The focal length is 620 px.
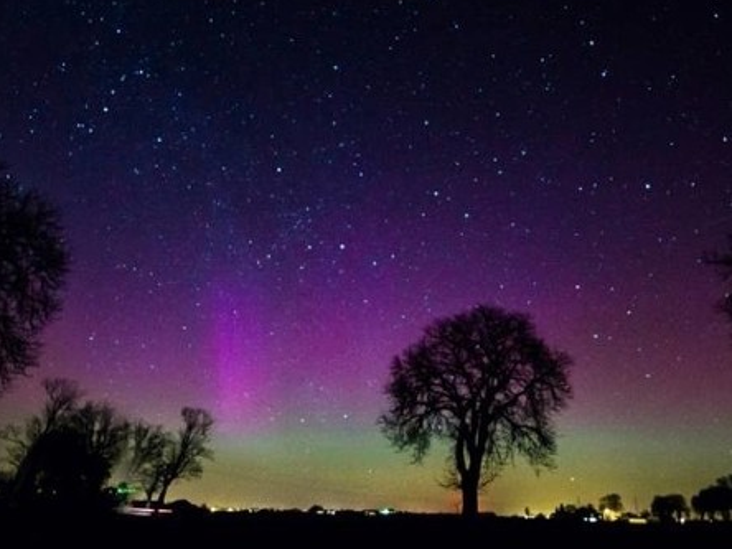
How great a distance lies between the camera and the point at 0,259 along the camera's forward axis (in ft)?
64.9

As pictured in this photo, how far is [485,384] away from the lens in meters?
30.0

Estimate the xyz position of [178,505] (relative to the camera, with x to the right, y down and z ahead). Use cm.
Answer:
(-1883, 2322, 6278)

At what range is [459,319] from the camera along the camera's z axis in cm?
3203

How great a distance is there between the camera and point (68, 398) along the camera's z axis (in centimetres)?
7614

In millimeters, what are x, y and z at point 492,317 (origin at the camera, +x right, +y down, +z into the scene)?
(6444, 2176, 31584)

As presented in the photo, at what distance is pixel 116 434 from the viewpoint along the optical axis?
77.9 metres

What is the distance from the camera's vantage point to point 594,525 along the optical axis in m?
13.2

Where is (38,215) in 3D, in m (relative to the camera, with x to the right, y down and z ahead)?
(-10.98, -2.00, 20.60)

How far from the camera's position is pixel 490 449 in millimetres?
29646

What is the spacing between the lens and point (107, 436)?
250 ft

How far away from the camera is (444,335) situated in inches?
1245
